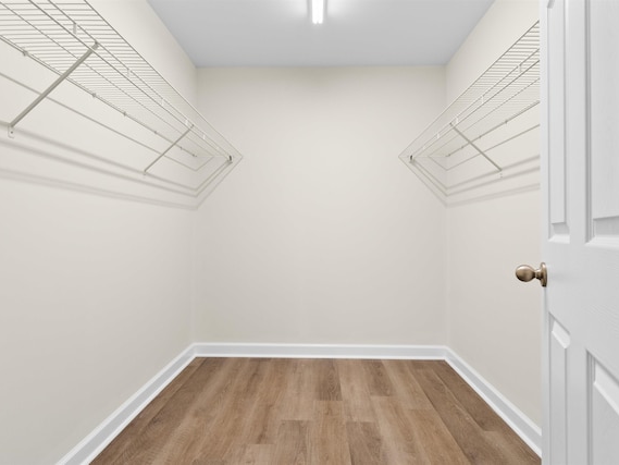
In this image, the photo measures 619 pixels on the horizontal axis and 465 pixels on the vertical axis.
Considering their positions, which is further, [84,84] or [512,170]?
[512,170]

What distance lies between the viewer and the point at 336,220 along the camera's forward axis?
2.94 metres

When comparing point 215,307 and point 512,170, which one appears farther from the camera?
point 215,307

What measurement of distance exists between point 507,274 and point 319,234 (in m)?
1.39

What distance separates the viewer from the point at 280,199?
2.96m

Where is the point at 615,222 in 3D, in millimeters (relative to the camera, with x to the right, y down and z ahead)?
(460, -15, 554)

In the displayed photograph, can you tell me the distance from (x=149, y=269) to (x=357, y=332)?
5.36 feet

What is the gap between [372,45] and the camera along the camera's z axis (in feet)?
8.57

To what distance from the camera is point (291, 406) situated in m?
2.05

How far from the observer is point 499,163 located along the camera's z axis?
2069 mm

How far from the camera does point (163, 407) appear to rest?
6.75 feet

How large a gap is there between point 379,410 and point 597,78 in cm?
187

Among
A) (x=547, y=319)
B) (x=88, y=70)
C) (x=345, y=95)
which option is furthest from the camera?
(x=345, y=95)

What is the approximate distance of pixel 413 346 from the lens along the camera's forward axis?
2920mm

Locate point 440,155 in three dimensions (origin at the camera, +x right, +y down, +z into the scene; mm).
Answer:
(1037, -614, 2929)

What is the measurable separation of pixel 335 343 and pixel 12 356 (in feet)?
7.06

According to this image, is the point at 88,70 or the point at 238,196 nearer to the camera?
the point at 88,70

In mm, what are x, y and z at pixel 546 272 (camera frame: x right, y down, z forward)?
(564, 96, 875)

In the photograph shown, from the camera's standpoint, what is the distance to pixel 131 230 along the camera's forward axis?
196 centimetres

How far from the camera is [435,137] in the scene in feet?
7.82

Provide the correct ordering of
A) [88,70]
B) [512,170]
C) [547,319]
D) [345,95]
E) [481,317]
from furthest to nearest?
[345,95] > [481,317] > [512,170] > [88,70] > [547,319]

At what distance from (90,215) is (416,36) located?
2.28 m

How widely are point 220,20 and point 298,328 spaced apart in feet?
7.37
